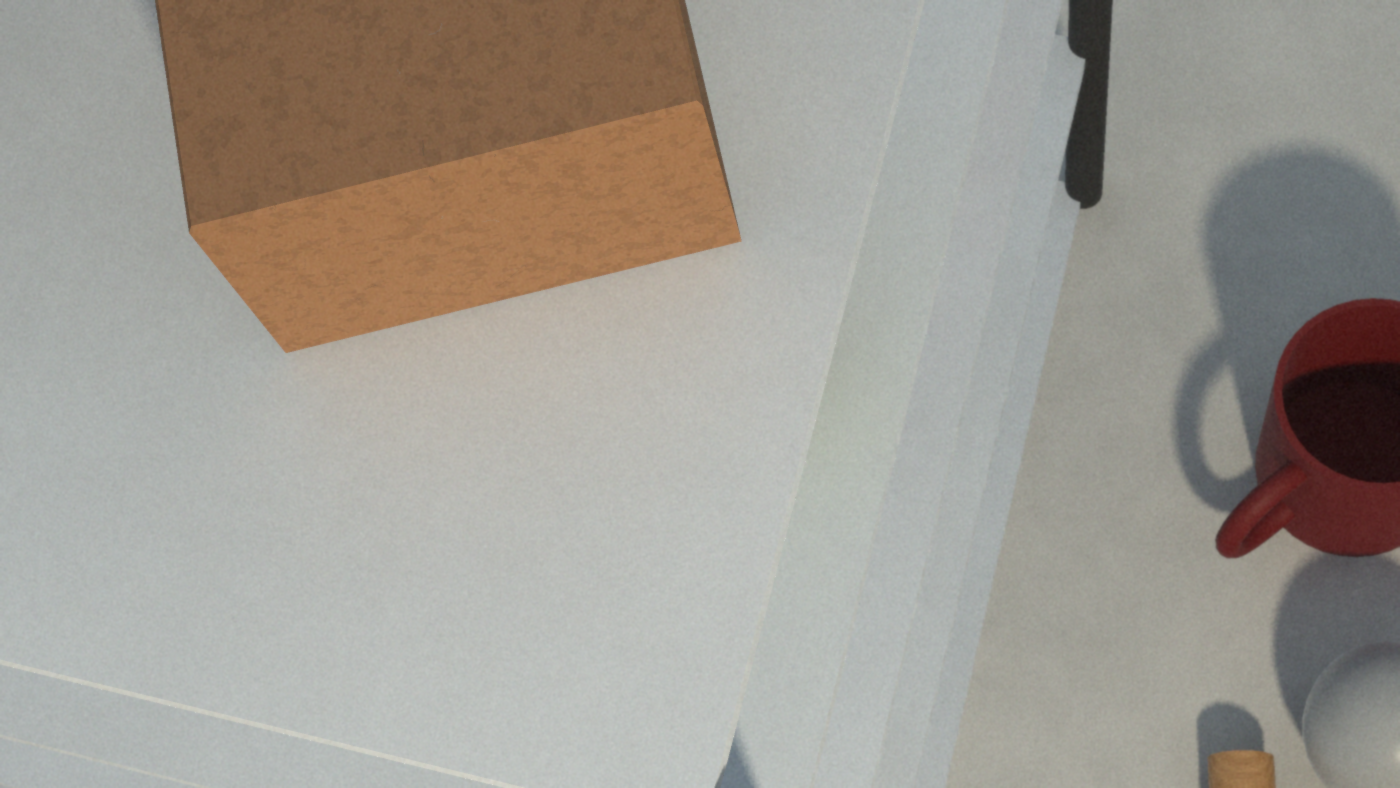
less depth (point <472, 69> vs point <1147, 84>):
point <472, 69>
point <1116, 3> depth estimate:
108.4 centimeters
depth of the mug located at <1339, 430>:
100.3 centimeters
direct distance the mug located at <1339, 430>–point <589, 654>:
60.4 centimeters
point <1147, 84> → point <289, 287> length:
66.7 centimeters
depth to point <589, 654>:
46.8 centimeters
point <924, 758> camera distance:
97.8 centimeters
